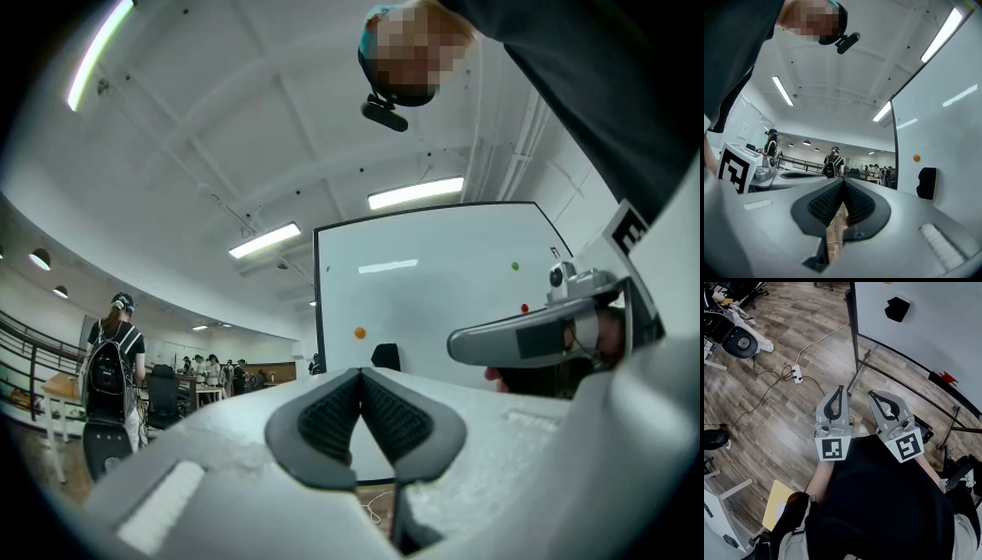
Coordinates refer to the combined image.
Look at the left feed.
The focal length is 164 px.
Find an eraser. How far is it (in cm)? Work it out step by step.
Location: (385, 358)
Opposite edges: (370, 356), (400, 356)
Apparent span = 400 − 370 = 30 px
True span ≈ 7.4 cm
Distance = focal length × true span ÷ apparent span = 164 × 7.4 ÷ 30 = 40.5 cm
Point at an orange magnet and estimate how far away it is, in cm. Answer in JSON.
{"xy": [360, 332], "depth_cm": 46.4}
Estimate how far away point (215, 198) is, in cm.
158.1
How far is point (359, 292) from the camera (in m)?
0.523
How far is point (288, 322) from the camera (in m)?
5.265
